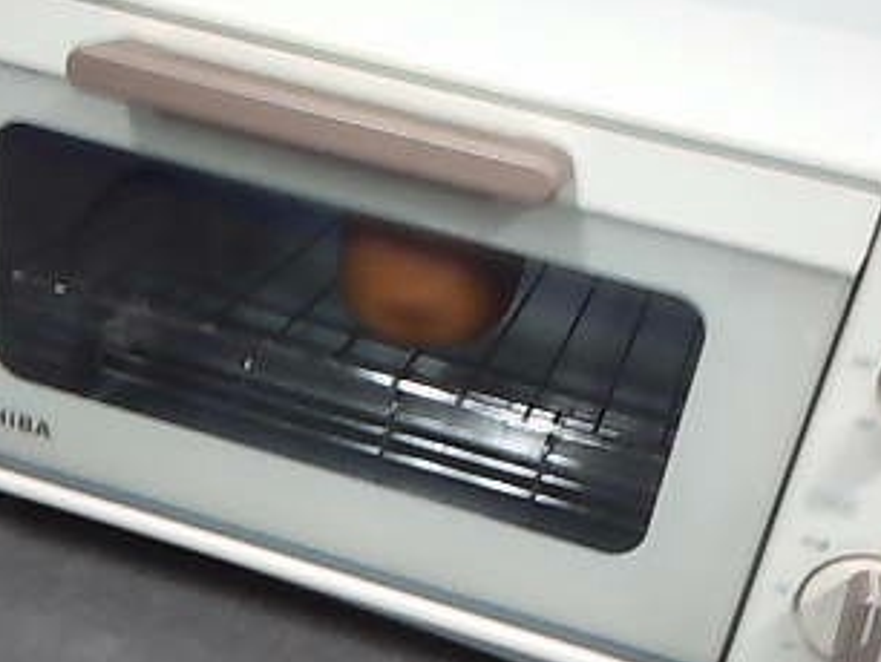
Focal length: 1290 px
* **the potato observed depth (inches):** 15
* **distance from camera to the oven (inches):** 16
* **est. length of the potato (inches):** 2
